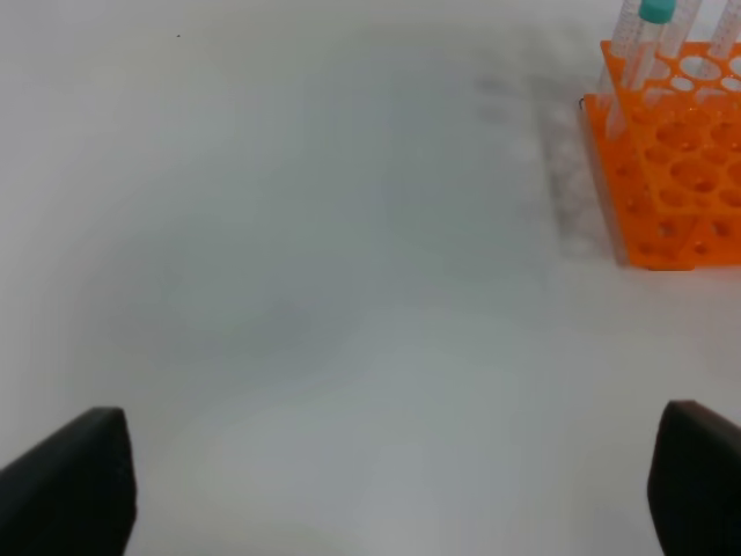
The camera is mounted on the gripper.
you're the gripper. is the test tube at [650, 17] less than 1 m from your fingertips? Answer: yes
